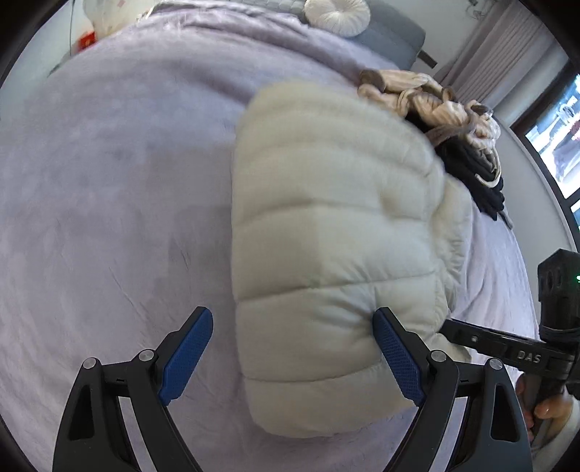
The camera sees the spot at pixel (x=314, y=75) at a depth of 50 cm.
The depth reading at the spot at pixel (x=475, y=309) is 28 cm.
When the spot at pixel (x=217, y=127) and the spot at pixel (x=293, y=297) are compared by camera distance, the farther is the spot at pixel (x=217, y=127).
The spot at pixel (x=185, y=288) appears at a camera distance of 16 cm.
